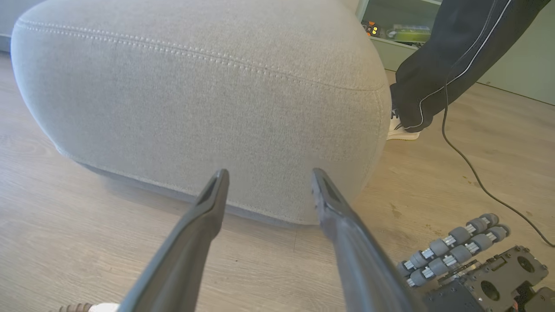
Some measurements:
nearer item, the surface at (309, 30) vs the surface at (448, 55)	the surface at (309, 30)
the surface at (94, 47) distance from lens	24.6cm
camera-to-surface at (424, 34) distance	136.0cm
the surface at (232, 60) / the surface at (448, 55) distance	64.4cm
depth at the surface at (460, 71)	56.4cm
